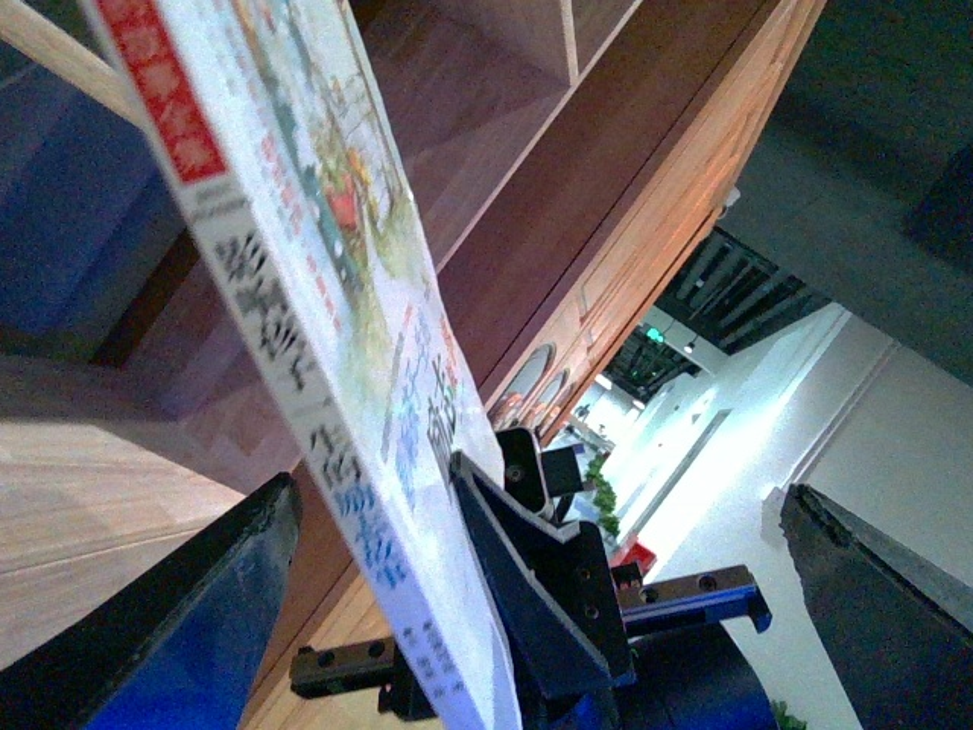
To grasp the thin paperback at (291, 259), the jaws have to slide left.
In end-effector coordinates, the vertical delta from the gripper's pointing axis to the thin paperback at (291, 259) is 1.5 inches up.
